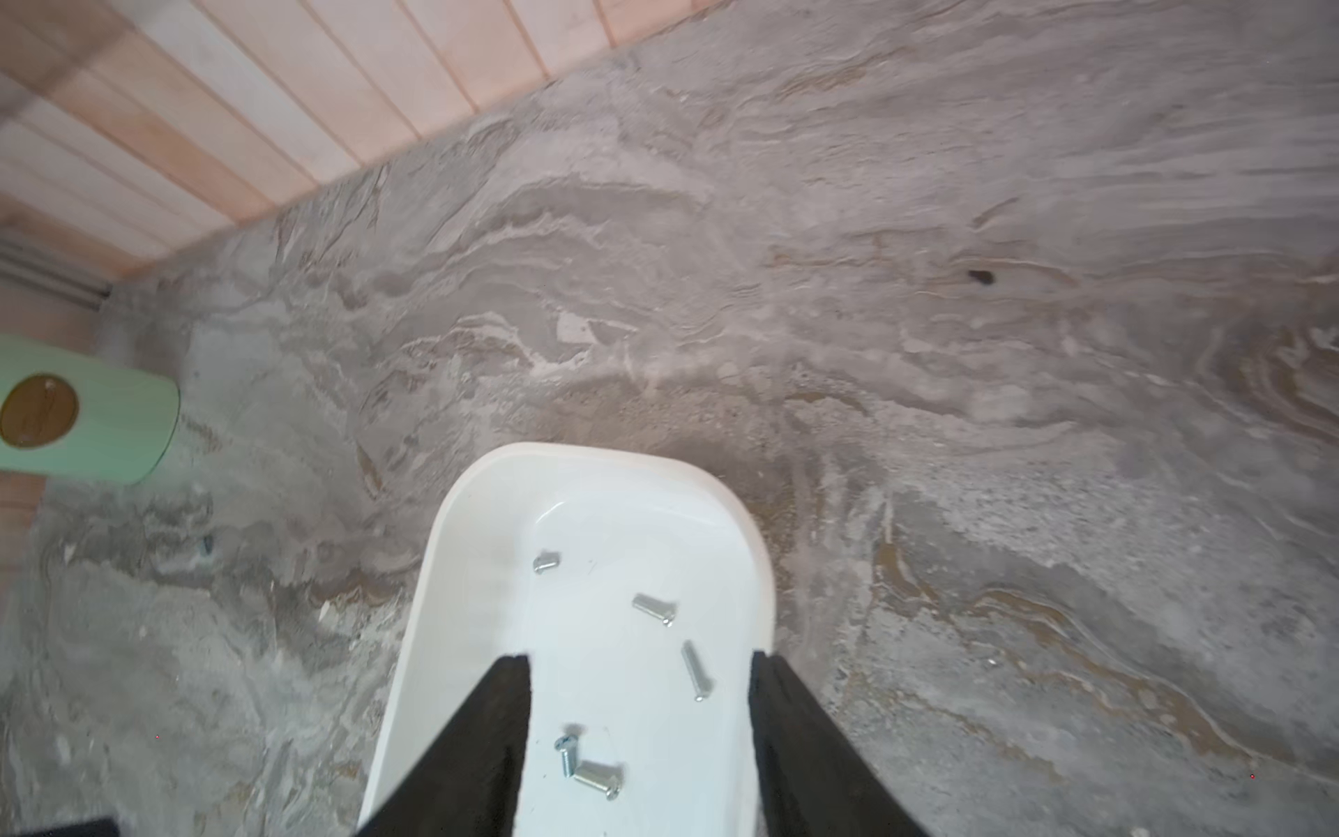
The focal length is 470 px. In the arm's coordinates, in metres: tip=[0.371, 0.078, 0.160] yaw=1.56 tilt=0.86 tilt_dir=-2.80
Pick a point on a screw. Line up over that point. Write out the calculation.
Screw: at (699, 678)
Where the gripper would land: (762, 624)
Error right in the image ~ -0.032 m
Error up in the image ~ -0.024 m
Image right, in the arm's axes = (cos(yaw), sin(yaw)) = (cos(1.56), sin(1.56)) = (0.011, 1.000)
Image up, in the arm's axes = (-sin(yaw), cos(yaw)) = (-1.000, 0.011)
Move = error right * image right + error up * image up = -0.032 * (0.011, 1.000) + (-0.024) * (-1.000, 0.011) = (0.024, -0.032) m
New position = tip + move = (0.371, 0.078) + (0.024, -0.032) = (0.395, 0.046) m
Length of the move = sqrt(0.024**2 + (-0.032)**2) = 0.040 m
Lined up already (within 0.02 m)? 0.040 >= 0.02, so no
